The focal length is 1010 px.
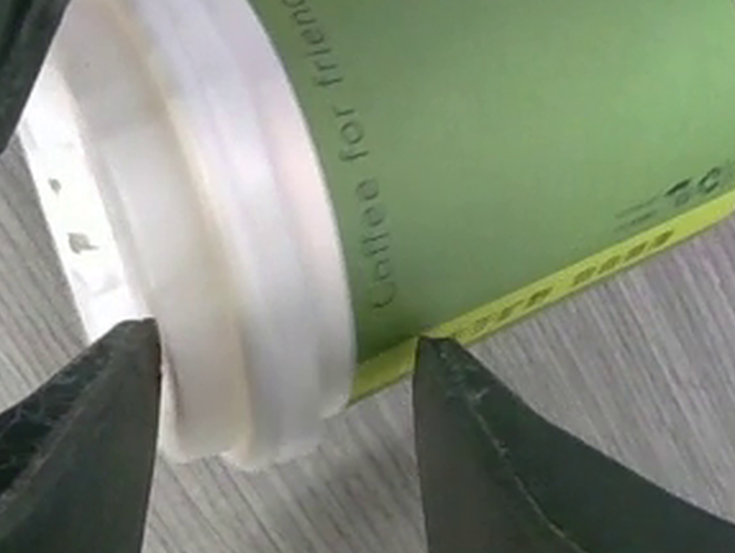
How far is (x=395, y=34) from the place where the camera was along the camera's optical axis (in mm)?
138

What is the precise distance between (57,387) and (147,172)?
30 millimetres

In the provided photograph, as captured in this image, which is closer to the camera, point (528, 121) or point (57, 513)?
point (57, 513)

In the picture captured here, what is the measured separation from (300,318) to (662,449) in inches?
5.76

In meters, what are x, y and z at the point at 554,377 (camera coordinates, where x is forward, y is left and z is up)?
(0.240, -0.043, -0.024)

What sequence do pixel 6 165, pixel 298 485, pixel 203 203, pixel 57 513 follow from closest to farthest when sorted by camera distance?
pixel 57 513 → pixel 203 203 → pixel 6 165 → pixel 298 485

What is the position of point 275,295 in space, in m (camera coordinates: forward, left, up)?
(0.130, 0.012, -0.002)

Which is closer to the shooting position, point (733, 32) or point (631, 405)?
point (733, 32)

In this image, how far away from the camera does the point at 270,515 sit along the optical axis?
0.228 m

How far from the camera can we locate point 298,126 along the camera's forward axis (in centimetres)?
12.9

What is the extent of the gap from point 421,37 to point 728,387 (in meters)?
0.151

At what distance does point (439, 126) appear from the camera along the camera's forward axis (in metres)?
0.138

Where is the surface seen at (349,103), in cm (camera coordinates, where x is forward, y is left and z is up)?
(13.3, 0.3, 2.3)

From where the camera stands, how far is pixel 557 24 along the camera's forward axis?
148 millimetres

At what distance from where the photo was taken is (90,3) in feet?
0.426

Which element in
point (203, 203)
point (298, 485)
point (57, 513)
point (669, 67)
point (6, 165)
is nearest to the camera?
point (57, 513)

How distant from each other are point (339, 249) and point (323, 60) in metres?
0.025

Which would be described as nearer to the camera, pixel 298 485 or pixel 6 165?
pixel 6 165

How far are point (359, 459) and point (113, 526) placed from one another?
0.119 meters

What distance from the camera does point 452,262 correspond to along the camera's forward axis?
0.144m

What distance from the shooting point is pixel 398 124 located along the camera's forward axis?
0.135 meters

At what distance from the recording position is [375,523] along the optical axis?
9.25 inches

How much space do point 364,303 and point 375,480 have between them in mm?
104
